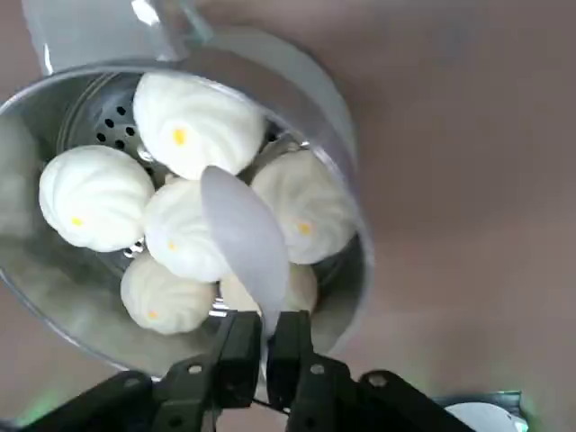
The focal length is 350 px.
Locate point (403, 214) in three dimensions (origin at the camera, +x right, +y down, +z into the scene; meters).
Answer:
(0.136, -0.006, 0.418)

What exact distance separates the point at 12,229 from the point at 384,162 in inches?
13.32

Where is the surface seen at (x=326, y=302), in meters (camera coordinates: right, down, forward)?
(0.029, 0.067, 0.281)

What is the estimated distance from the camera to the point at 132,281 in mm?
275

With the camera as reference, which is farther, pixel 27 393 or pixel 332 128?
pixel 27 393

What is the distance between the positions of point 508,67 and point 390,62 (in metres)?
0.110

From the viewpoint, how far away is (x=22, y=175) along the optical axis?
0.776 ft

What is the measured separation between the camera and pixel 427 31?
313mm

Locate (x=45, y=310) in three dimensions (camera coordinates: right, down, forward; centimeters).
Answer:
(-18.0, 6.6, 25.3)

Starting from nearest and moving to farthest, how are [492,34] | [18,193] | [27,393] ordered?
[18,193] → [492,34] → [27,393]

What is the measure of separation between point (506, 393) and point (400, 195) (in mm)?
445

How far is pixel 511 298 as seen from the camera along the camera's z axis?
474 mm

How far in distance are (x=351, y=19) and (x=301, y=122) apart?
20.5cm

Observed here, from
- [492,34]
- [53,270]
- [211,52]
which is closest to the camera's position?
[211,52]

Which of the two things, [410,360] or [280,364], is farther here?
[410,360]

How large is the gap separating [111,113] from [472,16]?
311 mm

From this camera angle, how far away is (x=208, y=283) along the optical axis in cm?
28.5

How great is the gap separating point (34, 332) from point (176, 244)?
0.543 m

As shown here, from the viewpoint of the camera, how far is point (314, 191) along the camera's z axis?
216mm

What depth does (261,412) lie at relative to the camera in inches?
26.66

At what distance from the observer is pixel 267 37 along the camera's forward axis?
0.285 metres

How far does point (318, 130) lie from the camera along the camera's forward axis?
0.179 m

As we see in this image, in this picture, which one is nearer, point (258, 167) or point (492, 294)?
point (258, 167)
